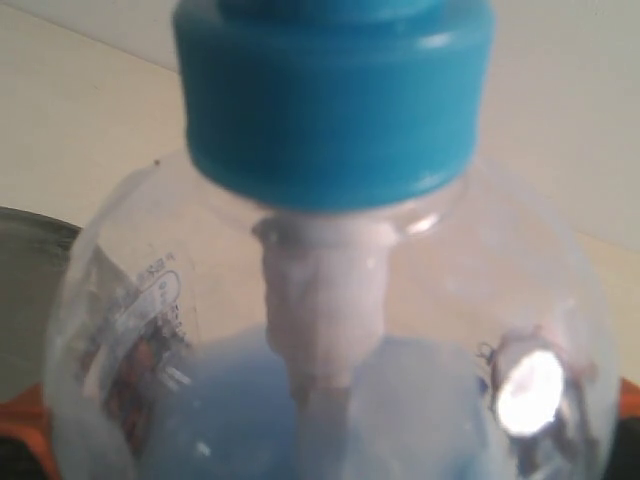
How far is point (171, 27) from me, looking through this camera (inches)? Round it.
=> 18
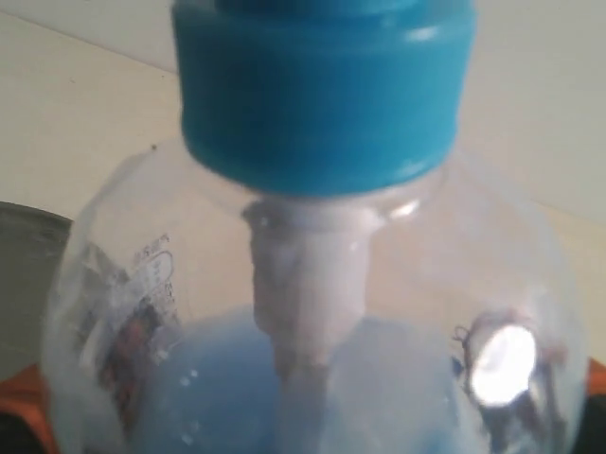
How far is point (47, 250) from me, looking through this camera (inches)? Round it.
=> 11
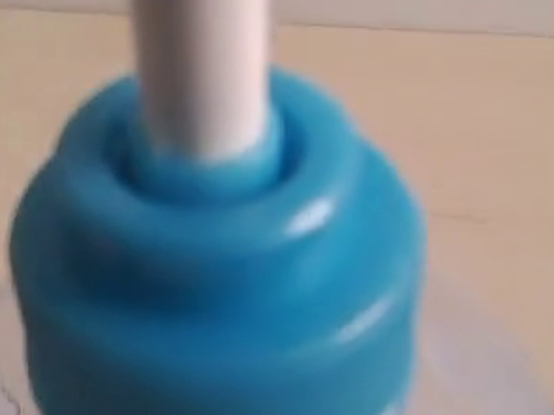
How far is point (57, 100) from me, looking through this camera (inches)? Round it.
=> 18
